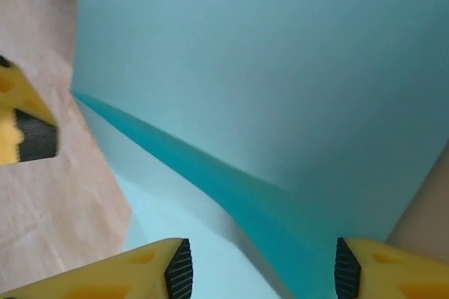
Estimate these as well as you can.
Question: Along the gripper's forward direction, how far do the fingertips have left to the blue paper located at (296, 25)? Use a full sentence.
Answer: Counting only the direction the gripper points, the blue paper located at (296, 25) is ahead of the jaw tips by 1.4 in.

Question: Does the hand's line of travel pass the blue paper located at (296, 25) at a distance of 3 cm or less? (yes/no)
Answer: No

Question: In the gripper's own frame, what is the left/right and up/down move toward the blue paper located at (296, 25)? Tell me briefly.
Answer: It's 0.3 in to the right and 1.8 in up.

